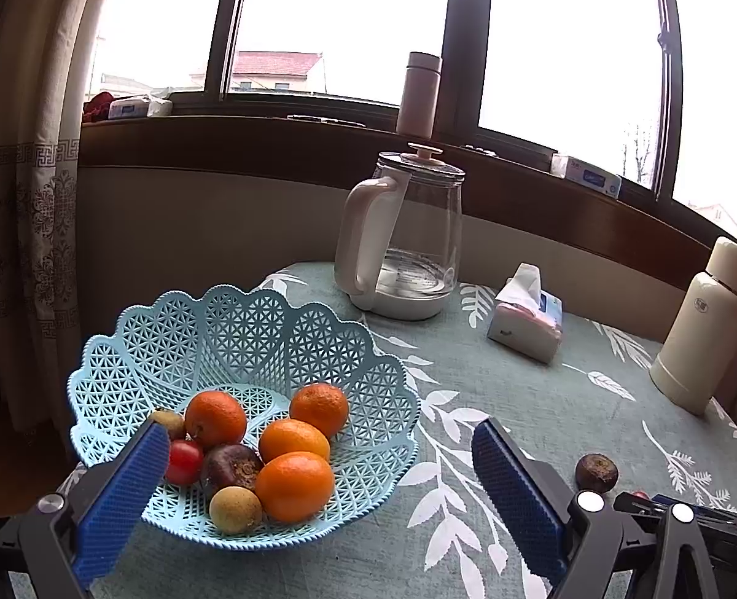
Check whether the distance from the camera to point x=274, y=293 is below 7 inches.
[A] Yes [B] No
B
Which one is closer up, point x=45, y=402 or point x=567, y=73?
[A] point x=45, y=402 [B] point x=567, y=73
B
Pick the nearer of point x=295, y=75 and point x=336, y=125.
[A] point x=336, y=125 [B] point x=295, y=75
A
